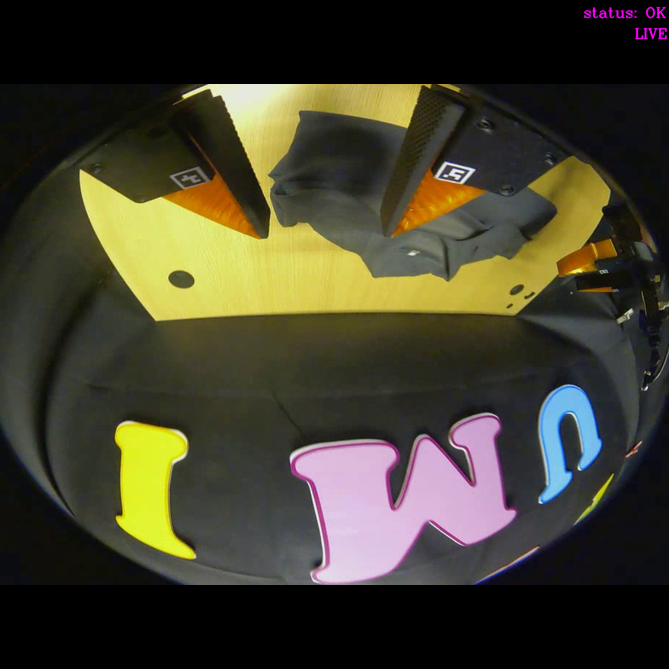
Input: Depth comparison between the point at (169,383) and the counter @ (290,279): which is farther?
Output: The counter @ (290,279) is further.
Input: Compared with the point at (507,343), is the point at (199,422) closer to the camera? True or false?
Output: true
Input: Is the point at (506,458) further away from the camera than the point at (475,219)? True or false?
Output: false
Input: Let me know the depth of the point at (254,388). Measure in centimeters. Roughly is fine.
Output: Maybe 35 centimeters.
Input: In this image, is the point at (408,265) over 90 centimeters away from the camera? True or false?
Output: false
